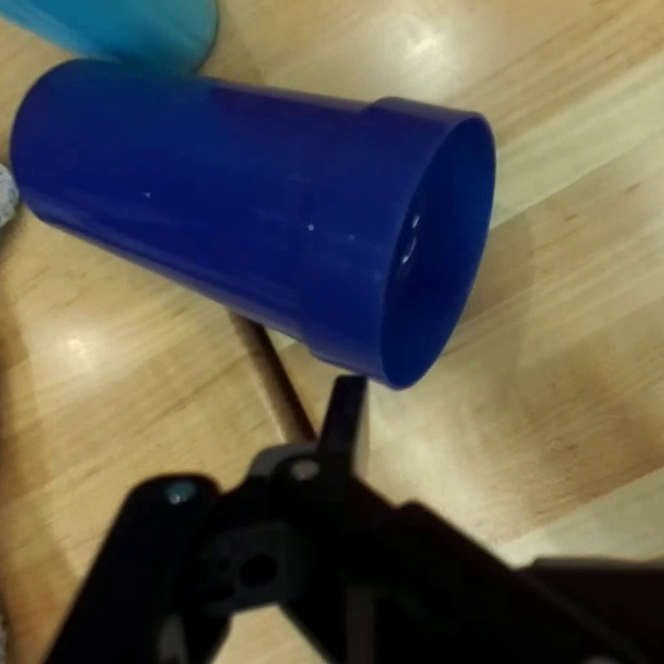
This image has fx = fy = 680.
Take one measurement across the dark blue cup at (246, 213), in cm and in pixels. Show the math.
True size ≈ 16.1 cm
Edges: (13, 168), (480, 259)
Size in pixels = √((480 − 13)² + (259 − 168)²) = 476 px
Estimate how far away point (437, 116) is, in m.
0.187
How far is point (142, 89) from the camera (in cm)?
21.7
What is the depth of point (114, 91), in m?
0.218
